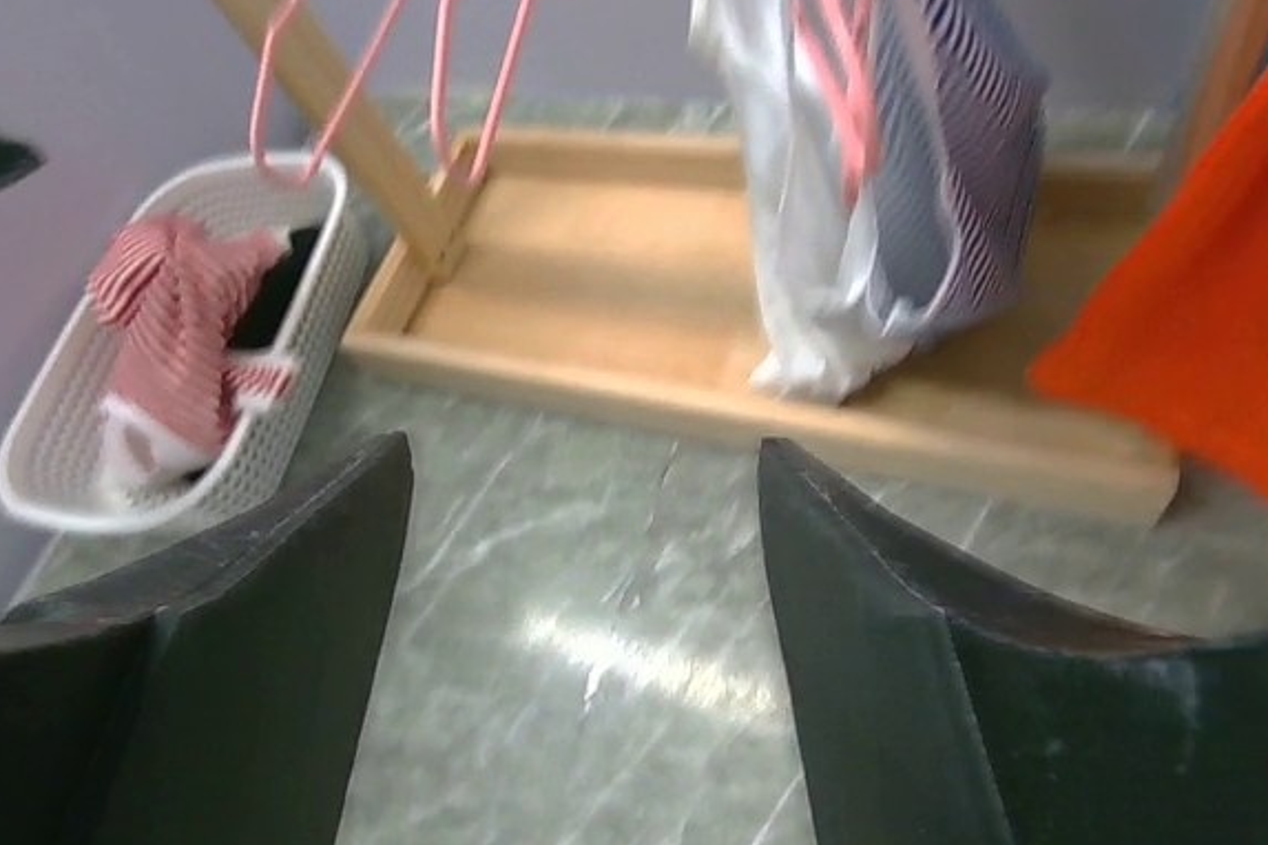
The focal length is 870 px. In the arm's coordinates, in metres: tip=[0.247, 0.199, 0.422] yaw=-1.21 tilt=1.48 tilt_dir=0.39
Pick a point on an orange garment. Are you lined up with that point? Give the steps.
Orange garment: pixel (1185, 343)
Going straight down, the gripper lands at: (832, 787)
Offset right in the picture ≈ 0.175 m
Offset up in the picture ≈ 0.125 m
Picture right, in the arm's axes = (cos(yaw), sin(yaw)) = (cos(-1.21), sin(-1.21)) = (0.353, -0.936)
Picture up, in the arm's axes = (-sin(yaw), cos(yaw)) = (0.936, 0.353)
Move = offset right × picture right + offset up × picture up = 0.175 × (0.353, -0.936) + 0.125 × (0.936, 0.353) = (0.179, -0.120) m
Target = tip + move = (0.247, 0.199) + (0.179, -0.120) = (0.426, 0.079) m
Length of the move = √(0.179² + (-0.120)²) = 0.216 m
Lined up (within 0.02 m)? 0.216 ≥ 0.02, so no
